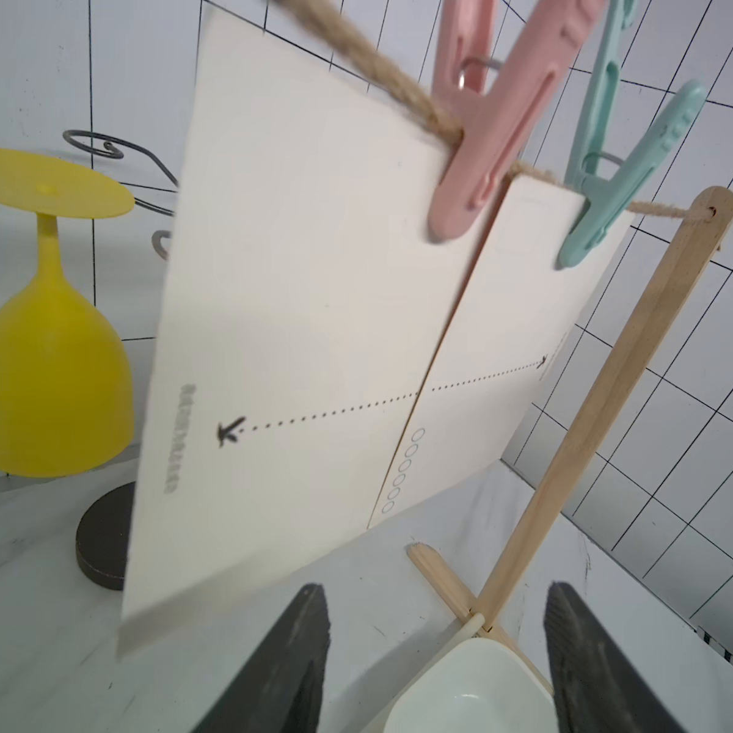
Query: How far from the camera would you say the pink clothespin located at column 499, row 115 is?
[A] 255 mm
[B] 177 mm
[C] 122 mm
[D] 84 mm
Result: D
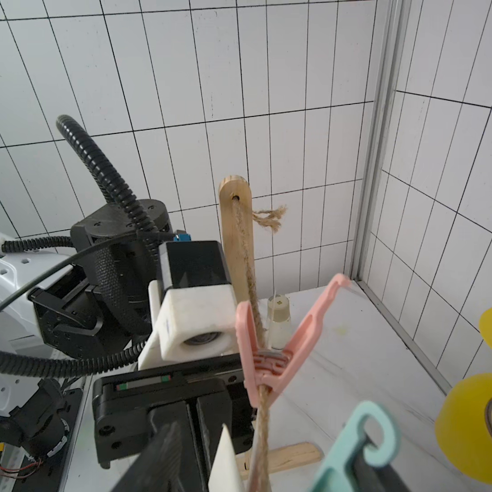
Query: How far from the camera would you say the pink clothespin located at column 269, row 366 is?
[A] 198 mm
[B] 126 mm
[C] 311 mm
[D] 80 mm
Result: B
